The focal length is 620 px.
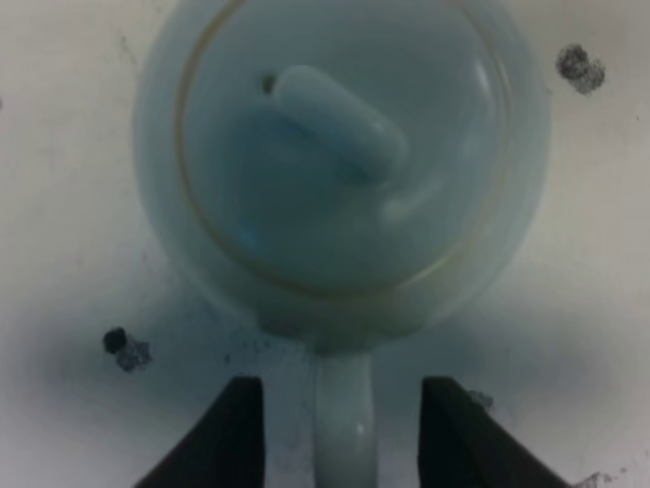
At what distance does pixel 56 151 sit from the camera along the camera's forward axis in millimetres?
144

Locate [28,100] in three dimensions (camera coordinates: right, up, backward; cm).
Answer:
(-6.8, 3.3, -14.4)

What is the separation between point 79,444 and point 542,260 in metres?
0.12

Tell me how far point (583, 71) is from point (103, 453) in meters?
0.14

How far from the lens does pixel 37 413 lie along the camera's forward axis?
0.480 feet

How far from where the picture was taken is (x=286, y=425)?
0.14 m

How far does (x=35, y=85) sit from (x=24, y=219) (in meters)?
0.03

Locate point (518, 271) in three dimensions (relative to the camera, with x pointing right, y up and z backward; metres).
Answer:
(0.045, -0.007, -0.144)

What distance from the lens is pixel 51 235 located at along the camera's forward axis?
0.473ft

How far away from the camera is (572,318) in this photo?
0.472 ft

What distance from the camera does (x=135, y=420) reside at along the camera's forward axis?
0.14m

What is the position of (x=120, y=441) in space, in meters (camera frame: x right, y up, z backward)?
(-0.047, -0.046, -0.145)

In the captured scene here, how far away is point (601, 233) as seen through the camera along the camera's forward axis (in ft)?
0.47

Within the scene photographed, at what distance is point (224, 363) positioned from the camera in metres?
0.14

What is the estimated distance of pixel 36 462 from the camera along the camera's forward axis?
0.480 ft

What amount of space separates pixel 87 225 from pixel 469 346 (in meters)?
0.09

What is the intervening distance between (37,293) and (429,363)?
93 mm

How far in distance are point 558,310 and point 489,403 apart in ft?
0.09
